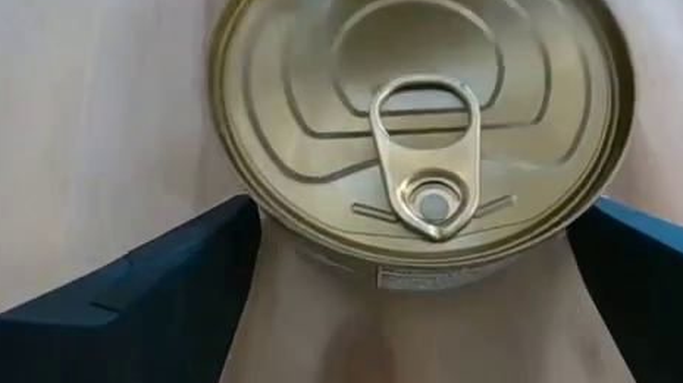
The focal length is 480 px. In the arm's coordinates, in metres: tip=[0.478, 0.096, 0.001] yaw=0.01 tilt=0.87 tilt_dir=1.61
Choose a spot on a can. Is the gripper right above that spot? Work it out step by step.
Can: pixel (417, 100)
Where the gripper would land: (422, 210)
Error right in the picture ≈ -0.003 m
Error up in the picture ≈ 0.012 m
Picture right, in the arm's axes = (cos(yaw), sin(yaw)) = (cos(0.01), sin(0.01)) = (1.000, 0.010)
Picture up, in the arm's axes = (-sin(yaw), cos(yaw)) = (-0.010, 1.000)
Move = error right × picture right + error up × picture up = -0.003 × (1.000, 0.010) + 0.012 × (-0.010, 1.000) = (-0.003, 0.012) m
New position = tip + move = (0.478, 0.096) + (-0.003, 0.012) = (0.475, 0.108) m
Length of the move = √((-0.003)² + 0.012²) = 0.012 m
Lined up (within 0.02 m)? 0.012 < 0.02, so yes
